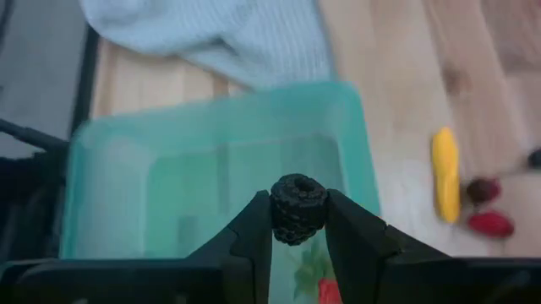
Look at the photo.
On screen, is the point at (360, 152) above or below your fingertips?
Above
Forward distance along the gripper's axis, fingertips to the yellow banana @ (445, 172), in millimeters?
77 millimeters
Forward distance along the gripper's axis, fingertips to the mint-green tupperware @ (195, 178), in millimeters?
113 millimeters
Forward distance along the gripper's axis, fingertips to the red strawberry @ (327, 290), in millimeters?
32 millimeters
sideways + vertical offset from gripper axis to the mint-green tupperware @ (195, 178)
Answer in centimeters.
Left 7.4 centimeters and down 4.5 centimeters
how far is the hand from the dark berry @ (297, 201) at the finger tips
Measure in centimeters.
1.6 centimeters
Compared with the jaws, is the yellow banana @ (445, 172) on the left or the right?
Right
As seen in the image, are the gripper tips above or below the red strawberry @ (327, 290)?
Above
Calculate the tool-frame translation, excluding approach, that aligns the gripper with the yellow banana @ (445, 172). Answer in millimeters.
Right 111 millimeters and down 23 millimeters
